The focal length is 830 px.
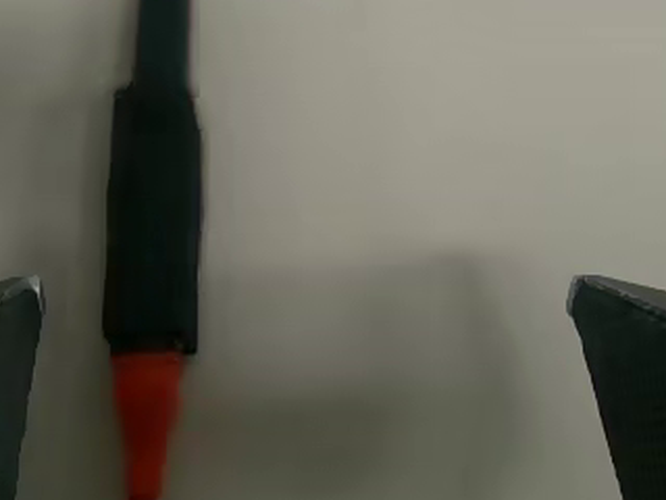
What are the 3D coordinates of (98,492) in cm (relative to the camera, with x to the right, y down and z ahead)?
(-3.2, 3.3, 11.1)

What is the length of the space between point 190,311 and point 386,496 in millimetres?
38

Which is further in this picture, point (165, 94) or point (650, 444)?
point (165, 94)

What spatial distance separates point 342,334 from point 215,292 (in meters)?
0.020

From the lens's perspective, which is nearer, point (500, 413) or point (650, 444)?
point (650, 444)

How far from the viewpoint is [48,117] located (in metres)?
0.136

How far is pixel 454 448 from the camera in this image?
0.382 feet

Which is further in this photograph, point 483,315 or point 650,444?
point 483,315

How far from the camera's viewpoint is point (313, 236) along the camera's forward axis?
0.426ft

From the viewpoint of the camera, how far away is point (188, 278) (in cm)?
12.2

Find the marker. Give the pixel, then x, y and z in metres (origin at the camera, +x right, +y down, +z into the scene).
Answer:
[150, 182], at (-0.028, -0.011, 0.126)

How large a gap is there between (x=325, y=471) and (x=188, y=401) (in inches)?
0.85

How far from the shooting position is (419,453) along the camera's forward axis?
0.116 metres

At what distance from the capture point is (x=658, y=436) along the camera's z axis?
0.085 meters

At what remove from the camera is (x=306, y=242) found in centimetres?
12.9

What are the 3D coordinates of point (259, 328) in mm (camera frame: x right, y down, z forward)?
(-11, 12, 123)

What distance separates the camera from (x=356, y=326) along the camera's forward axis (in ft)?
0.408
